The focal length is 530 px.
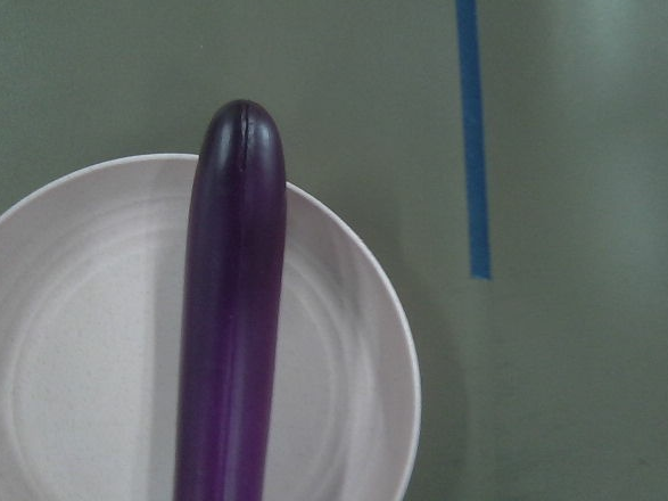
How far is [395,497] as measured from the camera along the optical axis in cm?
22.0

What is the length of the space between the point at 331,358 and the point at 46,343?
12.8 cm

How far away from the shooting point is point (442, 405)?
0.242m

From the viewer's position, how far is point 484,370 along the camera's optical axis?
0.243m

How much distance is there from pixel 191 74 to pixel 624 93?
0.205 meters

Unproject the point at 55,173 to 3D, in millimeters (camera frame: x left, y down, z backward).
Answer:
(131, -36, -249)

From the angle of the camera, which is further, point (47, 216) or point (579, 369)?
point (579, 369)

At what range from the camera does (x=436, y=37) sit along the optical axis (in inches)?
9.83

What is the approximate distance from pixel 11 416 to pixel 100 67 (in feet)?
0.528

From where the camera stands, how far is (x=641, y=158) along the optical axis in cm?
24.9

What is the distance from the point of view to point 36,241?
0.732 ft

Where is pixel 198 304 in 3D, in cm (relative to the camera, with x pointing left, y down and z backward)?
(4.7, 1.9, -18.4)

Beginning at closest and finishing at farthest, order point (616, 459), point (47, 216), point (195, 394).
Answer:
point (195, 394)
point (47, 216)
point (616, 459)

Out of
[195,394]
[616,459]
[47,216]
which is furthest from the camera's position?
[616,459]

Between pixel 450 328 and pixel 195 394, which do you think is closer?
pixel 195 394

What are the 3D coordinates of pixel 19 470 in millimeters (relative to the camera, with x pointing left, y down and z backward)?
(136, 96, -231)

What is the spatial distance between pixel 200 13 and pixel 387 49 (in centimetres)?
8.8

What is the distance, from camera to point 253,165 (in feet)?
0.599

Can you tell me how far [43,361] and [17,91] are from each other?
12.5 centimetres

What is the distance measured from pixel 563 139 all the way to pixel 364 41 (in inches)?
4.12

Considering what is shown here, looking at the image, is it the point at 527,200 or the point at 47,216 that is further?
the point at 527,200

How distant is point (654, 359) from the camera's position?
242 mm

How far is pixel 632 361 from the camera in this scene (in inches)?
9.55
